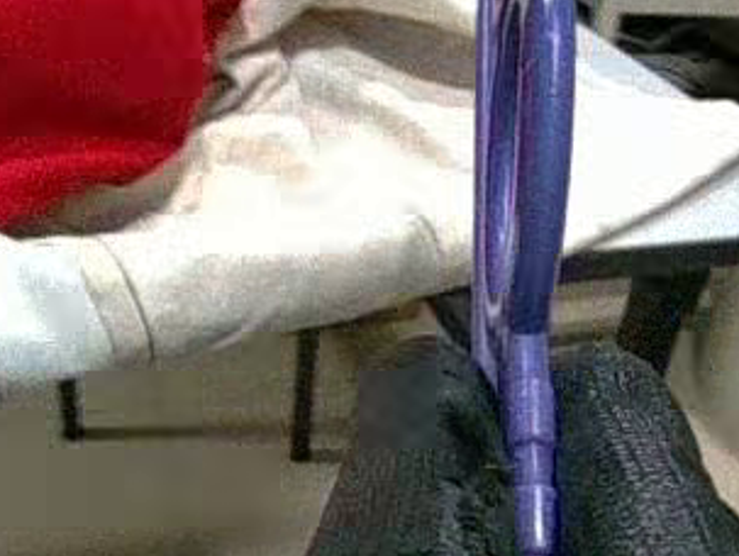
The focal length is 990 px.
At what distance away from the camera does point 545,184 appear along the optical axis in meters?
0.070

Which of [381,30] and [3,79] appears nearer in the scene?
[3,79]

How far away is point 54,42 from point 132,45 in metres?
0.027

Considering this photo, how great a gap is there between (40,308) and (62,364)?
0.017 m

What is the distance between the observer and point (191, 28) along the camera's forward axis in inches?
14.07

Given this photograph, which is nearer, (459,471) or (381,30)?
(459,471)

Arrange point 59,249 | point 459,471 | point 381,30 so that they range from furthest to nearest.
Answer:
point 381,30, point 59,249, point 459,471

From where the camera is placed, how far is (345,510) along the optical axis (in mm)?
68

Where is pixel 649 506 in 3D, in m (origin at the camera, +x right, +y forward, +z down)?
(0.019, 0.064, 0.015)

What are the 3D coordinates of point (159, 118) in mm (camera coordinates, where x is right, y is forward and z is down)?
(-74, 355, -56)

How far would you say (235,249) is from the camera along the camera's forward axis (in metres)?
0.312

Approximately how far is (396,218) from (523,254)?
277 millimetres

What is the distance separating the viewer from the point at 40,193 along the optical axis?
318mm

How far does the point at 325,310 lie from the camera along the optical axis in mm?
320

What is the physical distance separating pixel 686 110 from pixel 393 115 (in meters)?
0.180

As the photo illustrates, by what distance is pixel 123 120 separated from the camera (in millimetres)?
346

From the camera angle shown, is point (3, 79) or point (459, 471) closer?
point (459, 471)

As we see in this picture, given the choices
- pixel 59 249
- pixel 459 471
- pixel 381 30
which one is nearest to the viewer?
pixel 459 471

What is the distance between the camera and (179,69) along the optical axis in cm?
35.4

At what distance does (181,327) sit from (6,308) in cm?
4.8

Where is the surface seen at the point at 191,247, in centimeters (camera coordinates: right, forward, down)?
(-5.5, 31.0, -1.0)

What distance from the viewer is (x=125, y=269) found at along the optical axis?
299 mm
